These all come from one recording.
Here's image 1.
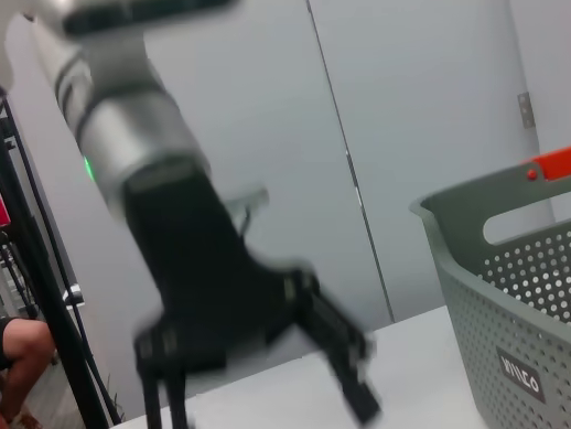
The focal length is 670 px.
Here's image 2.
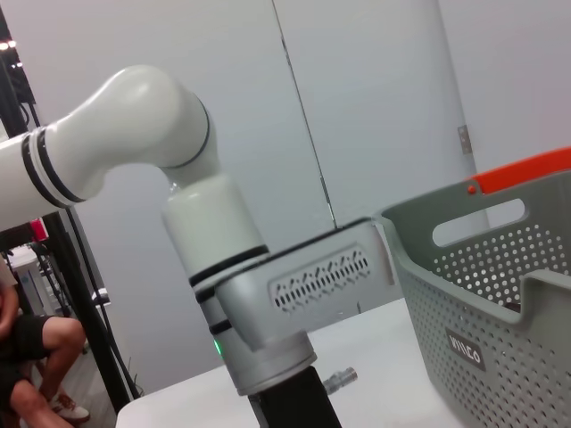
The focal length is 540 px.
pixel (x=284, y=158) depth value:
86.9 cm.
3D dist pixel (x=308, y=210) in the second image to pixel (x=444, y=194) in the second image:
32.6 cm.
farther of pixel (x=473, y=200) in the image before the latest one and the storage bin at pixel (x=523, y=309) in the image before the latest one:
Pixel (x=473, y=200) in the image before the latest one.
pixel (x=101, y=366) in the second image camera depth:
118.5 cm.
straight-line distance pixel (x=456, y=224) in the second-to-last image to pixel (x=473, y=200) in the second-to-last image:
2.6 cm.
